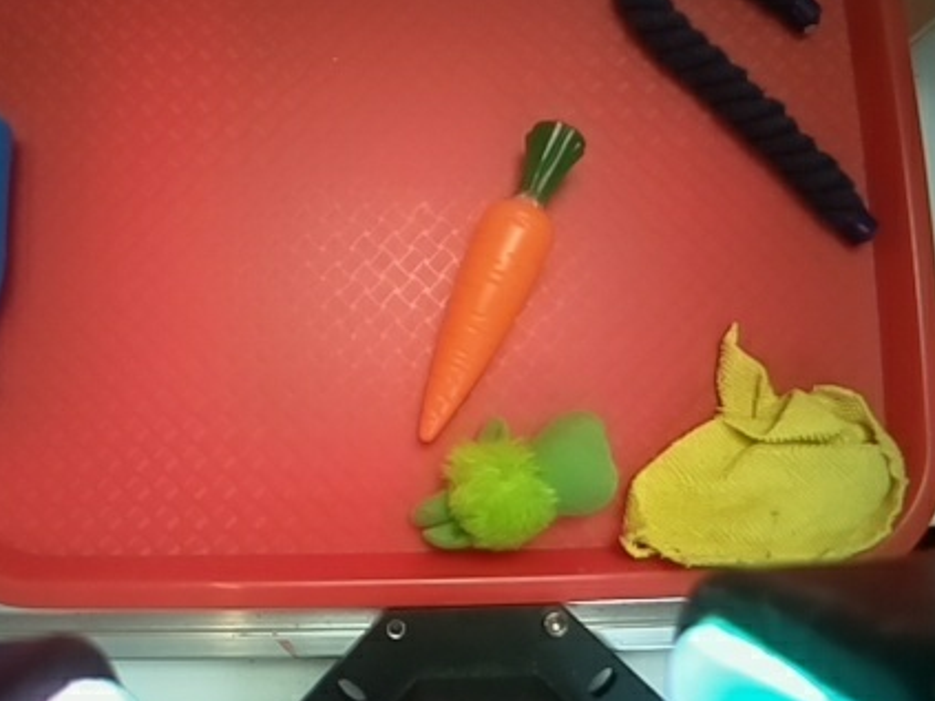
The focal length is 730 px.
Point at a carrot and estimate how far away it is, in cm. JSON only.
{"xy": [491, 293], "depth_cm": 27.0}
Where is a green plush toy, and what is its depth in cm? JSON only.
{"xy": [513, 489], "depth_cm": 25.7}
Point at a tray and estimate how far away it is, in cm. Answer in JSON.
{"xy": [184, 567], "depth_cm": 27.7}
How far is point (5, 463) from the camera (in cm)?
28.5
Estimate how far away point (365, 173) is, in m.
0.294
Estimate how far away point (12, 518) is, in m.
0.283
